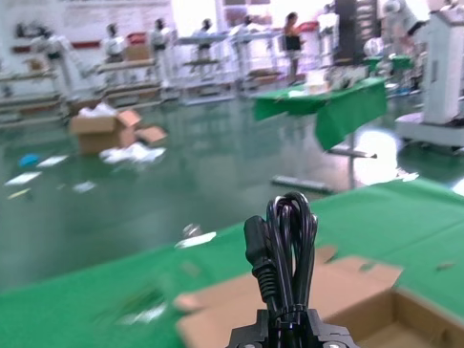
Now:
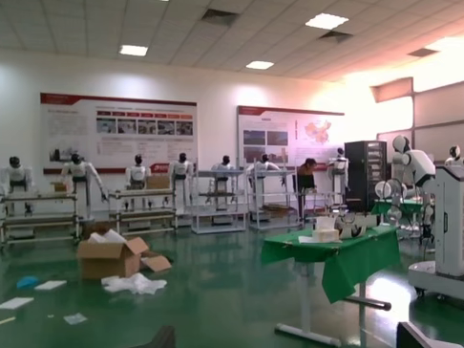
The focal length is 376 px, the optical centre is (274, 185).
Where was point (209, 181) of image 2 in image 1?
[191, 49]
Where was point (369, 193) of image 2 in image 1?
[358, 53]
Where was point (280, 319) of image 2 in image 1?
[275, 173]
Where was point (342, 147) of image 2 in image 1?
[330, 3]
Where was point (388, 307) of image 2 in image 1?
[374, 157]
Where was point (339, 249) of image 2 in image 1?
[329, 99]
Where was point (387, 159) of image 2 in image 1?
[377, 14]
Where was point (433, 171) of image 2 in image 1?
[426, 18]
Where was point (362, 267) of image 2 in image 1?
[351, 117]
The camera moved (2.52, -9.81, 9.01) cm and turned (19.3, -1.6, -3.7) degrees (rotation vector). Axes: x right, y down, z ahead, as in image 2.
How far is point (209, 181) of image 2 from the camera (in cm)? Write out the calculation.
In image 1: (191, 49)
Lens distortion: small
Corrected for the turn = (191, 49) rotated by (-19.3, 1.6, 3.7) degrees = (211, 177)
Parallax in y = 177 − 181 = -4 px, too small to triangulate
Estimated depth ≈ 791.2 cm
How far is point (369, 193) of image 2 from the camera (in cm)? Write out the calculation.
In image 1: (358, 53)
Lens distortion: small
Corrected for the turn = (358, 53) rotated by (-19.3, 1.6, 3.7) degrees = (368, 190)
Parallax in y = 190 − 193 = -3 px, too small to triangulate
Estimated depth ≈ 926.6 cm
